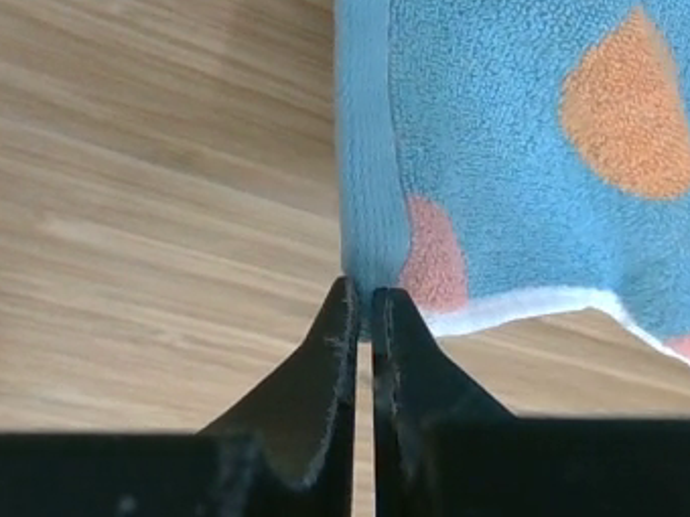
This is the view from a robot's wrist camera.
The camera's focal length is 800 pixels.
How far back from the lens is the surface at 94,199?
0.175 m.

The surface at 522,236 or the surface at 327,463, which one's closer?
The surface at 327,463.

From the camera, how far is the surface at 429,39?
0.169 m.

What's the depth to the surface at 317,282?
0.197 m.

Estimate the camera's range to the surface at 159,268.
0.187 m.

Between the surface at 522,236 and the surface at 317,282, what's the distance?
0.052 m.

